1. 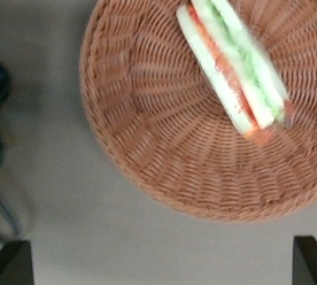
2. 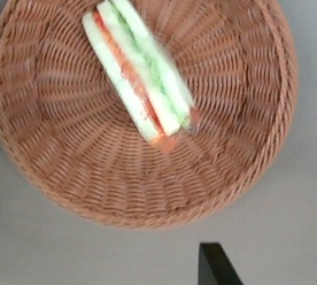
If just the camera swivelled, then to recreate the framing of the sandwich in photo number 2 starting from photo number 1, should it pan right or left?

right

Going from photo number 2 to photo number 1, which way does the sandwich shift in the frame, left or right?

right

